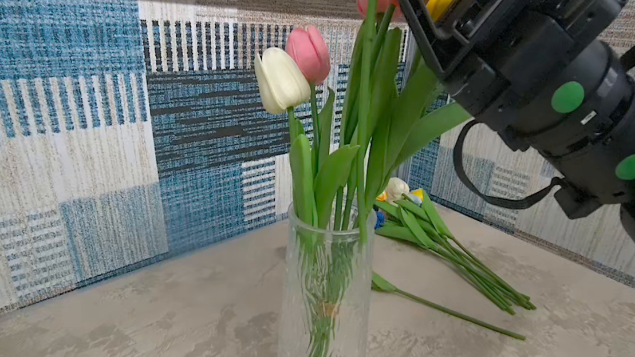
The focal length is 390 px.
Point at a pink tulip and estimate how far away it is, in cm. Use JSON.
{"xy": [308, 49], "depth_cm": 28.0}
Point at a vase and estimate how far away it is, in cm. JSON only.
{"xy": [327, 283], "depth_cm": 27.8}
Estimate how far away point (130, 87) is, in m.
0.51
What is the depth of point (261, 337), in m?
0.45
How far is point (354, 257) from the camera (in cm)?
27.4
